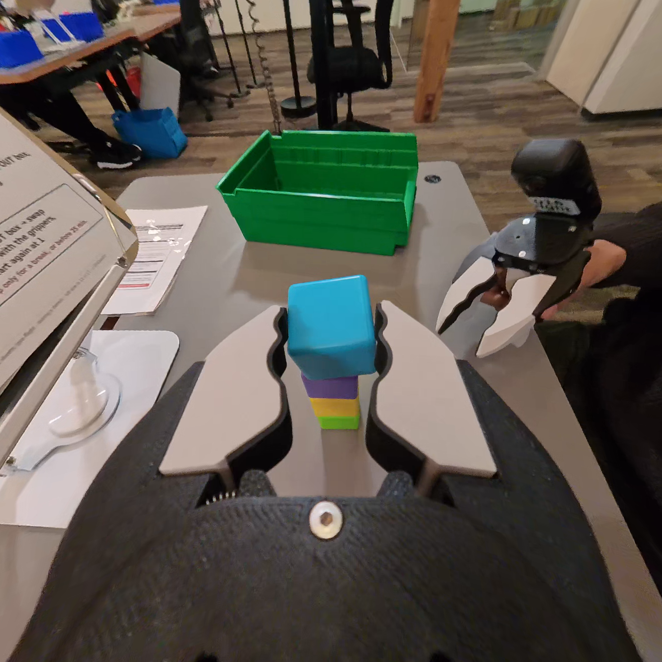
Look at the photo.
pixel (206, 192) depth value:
61 cm
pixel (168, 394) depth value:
8 cm
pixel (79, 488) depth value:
28 cm
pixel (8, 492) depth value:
28 cm
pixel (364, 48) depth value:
178 cm
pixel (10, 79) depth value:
136 cm
